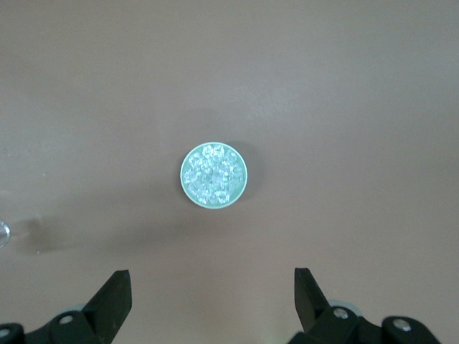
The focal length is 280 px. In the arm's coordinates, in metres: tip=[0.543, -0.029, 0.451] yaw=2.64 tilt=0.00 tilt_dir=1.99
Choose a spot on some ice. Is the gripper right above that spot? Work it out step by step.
Ice: at (213, 175)
Spot straight below the gripper: (223, 178)
Offset right in the image ≈ -0.020 m
Offset up in the image ≈ 0.007 m
Image right, in the arm's axes = (cos(yaw), sin(yaw)) = (cos(2.64), sin(2.64)) = (-0.877, 0.481)
Image up, in the arm's axes = (-sin(yaw), cos(yaw)) = (-0.481, -0.877)
Move = offset right × image right + offset up × image up = -0.020 × (-0.877, 0.481) + 0.007 × (-0.481, -0.877) = (0.014, -0.016) m
New position = tip + move = (0.543, -0.029) + (0.014, -0.016) = (0.557, -0.045) m
Length of the move = √(0.014² + (-0.016)²) = 0.021 m
Lined up (within 0.02 m)? 0.021 ≥ 0.02, so no
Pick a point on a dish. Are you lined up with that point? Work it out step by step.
Dish: at (184, 188)
Spot straight below the gripper: (223, 178)
Offset right in the image ≈ -0.078 m
Offset up in the image ≈ -0.018 m
Image right, in the arm's axes = (cos(yaw), sin(yaw)) = (cos(2.64), sin(2.64)) = (-0.877, 0.481)
Image up, in the arm's axes = (-sin(yaw), cos(yaw)) = (-0.481, -0.877)
Move = offset right × image right + offset up × image up = -0.078 × (-0.877, 0.481) + (-0.018) × (-0.481, -0.877) = (0.077, -0.022) m
New position = tip + move = (0.543, -0.029) + (0.077, -0.022) = (0.620, -0.051) m
Length of the move = √(0.077² + (-0.022)²) = 0.080 m
Lined up (within 0.02 m)? 0.080 ≥ 0.02, so no
